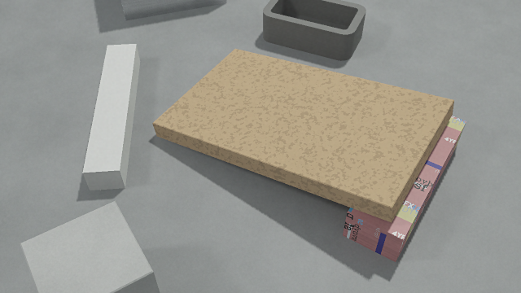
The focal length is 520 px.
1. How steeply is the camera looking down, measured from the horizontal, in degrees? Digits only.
47
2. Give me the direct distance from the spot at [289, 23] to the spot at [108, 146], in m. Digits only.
0.193
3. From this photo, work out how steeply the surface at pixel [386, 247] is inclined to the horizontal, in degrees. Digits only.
90
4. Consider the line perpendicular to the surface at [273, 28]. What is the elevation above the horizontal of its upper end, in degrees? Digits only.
0
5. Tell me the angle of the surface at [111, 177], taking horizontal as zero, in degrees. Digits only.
90
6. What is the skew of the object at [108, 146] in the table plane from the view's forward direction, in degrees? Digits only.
4
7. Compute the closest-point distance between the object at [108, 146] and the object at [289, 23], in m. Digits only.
0.114
